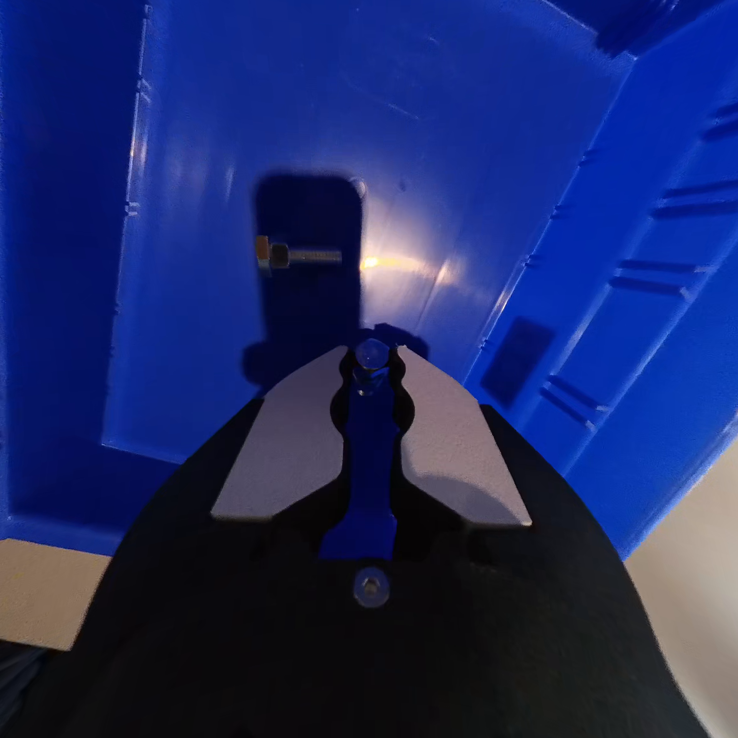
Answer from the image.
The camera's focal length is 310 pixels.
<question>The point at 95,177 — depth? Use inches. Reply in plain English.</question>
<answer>5 inches or so.</answer>
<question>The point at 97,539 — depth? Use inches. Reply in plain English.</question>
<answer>6 inches or so.</answer>
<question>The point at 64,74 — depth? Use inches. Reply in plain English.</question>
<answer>4 inches or so.</answer>
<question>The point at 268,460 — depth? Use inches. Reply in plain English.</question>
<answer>3 inches or so.</answer>
